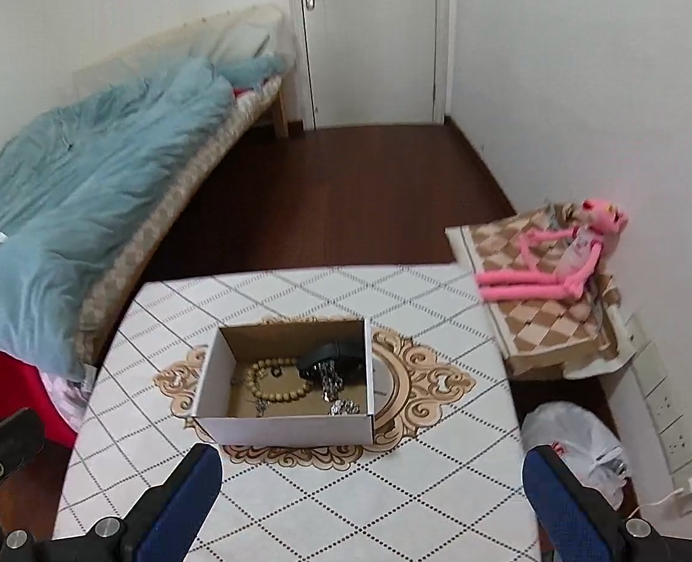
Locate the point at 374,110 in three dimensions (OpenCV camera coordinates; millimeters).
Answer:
(171, -1159, 2332)

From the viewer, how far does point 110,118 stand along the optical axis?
1513 mm

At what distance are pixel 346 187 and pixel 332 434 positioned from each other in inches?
59.25

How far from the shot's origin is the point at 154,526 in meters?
0.064

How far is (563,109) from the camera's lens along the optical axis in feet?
2.896

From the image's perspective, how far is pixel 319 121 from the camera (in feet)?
7.842

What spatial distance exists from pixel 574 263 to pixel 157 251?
1.534m

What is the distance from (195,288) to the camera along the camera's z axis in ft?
1.930

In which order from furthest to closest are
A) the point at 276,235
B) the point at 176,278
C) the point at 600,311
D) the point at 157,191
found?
1. the point at 276,235
2. the point at 176,278
3. the point at 157,191
4. the point at 600,311

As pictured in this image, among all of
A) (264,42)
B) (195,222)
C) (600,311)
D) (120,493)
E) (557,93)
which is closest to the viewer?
(120,493)

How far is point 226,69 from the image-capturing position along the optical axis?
1.680 m

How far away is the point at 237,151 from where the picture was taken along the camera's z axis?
2.257m

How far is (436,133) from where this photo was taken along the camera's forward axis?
7.411ft

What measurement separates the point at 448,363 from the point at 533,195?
1.006 meters

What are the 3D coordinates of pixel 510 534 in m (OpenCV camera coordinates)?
(0.159, 0.242, 0.275)

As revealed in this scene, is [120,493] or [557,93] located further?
[557,93]

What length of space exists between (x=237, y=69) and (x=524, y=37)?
1364 millimetres

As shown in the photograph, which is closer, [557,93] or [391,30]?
[557,93]

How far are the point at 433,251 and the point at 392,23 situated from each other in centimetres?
161.4

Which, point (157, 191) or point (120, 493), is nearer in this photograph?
point (120, 493)

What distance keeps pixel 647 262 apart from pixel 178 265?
1.517 metres

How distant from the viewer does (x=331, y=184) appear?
69.26 inches

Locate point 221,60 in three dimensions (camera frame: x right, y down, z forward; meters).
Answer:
(-0.756, -1.365, 1.893)
